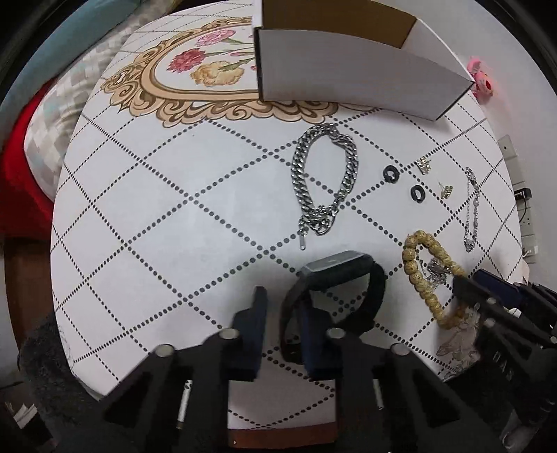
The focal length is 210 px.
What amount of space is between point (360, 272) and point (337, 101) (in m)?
0.138

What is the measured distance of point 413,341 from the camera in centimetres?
12.7

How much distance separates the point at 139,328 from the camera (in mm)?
122

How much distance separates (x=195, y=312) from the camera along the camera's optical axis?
0.414 ft

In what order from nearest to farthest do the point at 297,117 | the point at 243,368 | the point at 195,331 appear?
the point at 243,368
the point at 195,331
the point at 297,117

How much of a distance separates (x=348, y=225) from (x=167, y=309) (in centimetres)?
13.5

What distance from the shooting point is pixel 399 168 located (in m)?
0.143

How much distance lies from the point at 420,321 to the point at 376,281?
62 millimetres

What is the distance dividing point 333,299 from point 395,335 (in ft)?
0.195

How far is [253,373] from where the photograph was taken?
0.063m

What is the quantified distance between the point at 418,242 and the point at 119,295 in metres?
0.230

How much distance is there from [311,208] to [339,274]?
0.049 metres

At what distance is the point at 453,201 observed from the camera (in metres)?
0.142

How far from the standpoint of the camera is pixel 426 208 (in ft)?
0.459

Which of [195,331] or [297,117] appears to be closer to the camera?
[195,331]

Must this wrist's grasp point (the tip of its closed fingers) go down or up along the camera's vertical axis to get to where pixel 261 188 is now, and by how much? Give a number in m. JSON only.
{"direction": "up", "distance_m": 0.066}

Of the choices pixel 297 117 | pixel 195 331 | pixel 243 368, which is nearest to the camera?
pixel 243 368

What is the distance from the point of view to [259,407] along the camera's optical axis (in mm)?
118

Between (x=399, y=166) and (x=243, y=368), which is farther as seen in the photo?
(x=399, y=166)

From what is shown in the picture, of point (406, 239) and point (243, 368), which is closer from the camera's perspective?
point (243, 368)

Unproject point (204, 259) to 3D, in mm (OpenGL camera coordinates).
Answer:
(-49, -15, -131)

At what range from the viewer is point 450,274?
0.437ft

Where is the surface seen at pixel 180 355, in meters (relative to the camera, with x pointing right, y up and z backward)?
(-0.037, -0.044, -0.064)

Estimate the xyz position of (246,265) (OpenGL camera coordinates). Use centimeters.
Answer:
(-2.1, -1.8, -13.1)

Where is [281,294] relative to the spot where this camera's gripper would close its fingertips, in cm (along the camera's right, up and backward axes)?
(0.1, -0.1, 0.1)

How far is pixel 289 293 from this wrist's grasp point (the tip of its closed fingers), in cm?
1.1

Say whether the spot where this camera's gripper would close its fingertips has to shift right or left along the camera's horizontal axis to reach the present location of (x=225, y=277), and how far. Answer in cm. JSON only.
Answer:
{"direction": "left", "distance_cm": 3.4}
